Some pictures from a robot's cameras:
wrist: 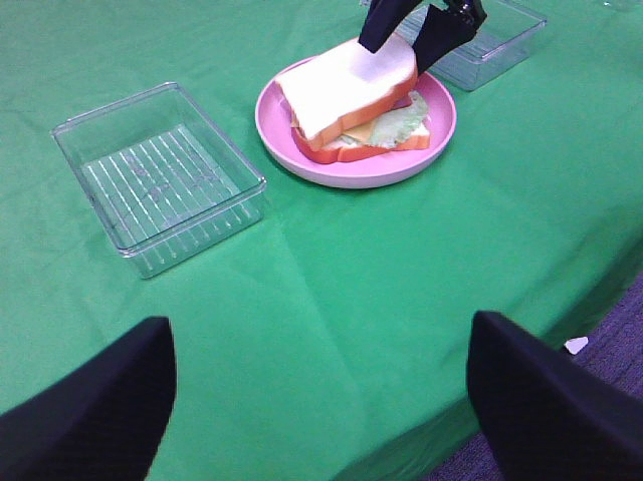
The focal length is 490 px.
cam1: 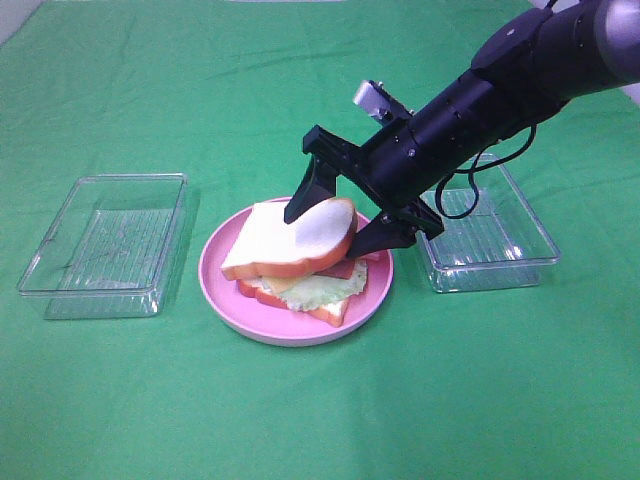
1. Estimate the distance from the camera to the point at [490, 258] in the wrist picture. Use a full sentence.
The point at [490, 258] in the wrist picture has a depth from the camera of 0.434 meters.
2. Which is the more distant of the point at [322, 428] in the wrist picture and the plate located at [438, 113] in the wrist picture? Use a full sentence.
Of the two, the point at [322, 428] in the wrist picture and the plate located at [438, 113] in the wrist picture, the farther is the plate located at [438, 113] in the wrist picture.
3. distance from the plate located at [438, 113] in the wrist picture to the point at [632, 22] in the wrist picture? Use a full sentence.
The vector from the plate located at [438, 113] in the wrist picture to the point at [632, 22] in the wrist picture has a length of 0.372 meters.
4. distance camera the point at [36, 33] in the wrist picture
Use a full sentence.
The estimated depth of the point at [36, 33] in the wrist picture from the camera is 0.696 meters.
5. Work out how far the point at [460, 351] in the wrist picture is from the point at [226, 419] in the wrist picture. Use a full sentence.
The 3D distance between the point at [460, 351] in the wrist picture and the point at [226, 419] in the wrist picture comes to 0.180 meters.
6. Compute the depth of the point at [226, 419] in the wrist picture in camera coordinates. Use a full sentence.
Looking through the camera, the point at [226, 419] in the wrist picture is about 0.349 meters away.
